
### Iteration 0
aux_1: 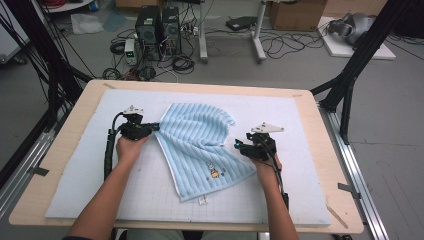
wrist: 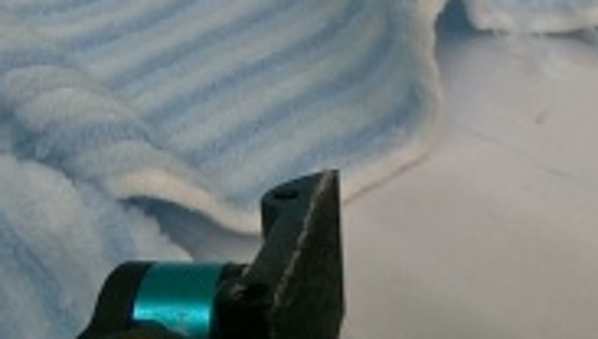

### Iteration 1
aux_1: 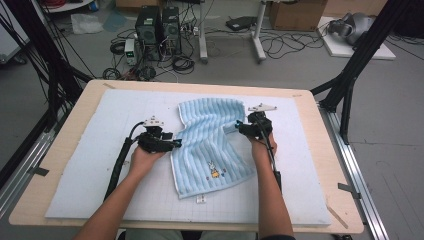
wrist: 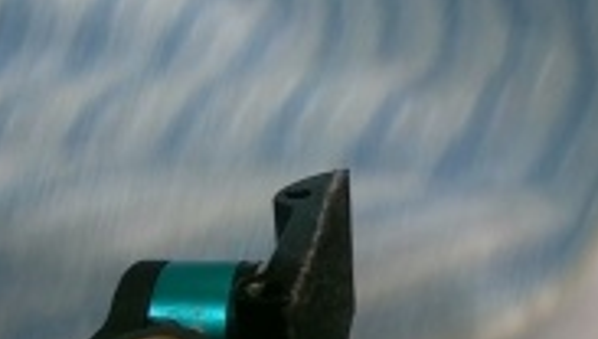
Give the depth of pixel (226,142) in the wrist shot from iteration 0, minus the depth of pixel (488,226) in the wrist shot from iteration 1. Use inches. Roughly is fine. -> 1
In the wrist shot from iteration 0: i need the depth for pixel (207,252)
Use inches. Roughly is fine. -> 6
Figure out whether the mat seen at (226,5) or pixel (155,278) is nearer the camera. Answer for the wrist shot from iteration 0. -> pixel (155,278)
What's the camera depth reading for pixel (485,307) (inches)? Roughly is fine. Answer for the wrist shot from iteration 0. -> 5
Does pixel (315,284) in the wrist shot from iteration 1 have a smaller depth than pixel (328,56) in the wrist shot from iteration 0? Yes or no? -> yes
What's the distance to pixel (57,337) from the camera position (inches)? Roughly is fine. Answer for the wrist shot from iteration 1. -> 6
